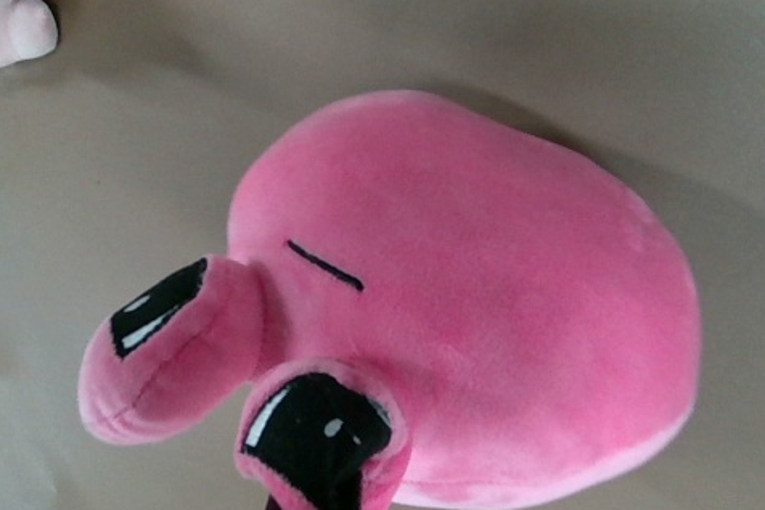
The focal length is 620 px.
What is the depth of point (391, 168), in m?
0.19
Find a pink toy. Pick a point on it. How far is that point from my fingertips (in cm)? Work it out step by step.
Where the fingertips would meet: at (318, 502), depth ≈ 16.4 cm
Pink toy: at (454, 309), depth ≈ 16.7 cm
Forward = object depth - fingertip depth = 16.7 - 16.4 = 0.3 cm
Right of the fingertips ≈ 3.6 cm
Down from the fingertips ≈ -5.1 cm
Total distance = √(forward² + right² + down²) = √(0.3² + 3.6² + (-5.1)²) = 6.2 cm
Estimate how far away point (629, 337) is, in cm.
19.0
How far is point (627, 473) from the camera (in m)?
0.35
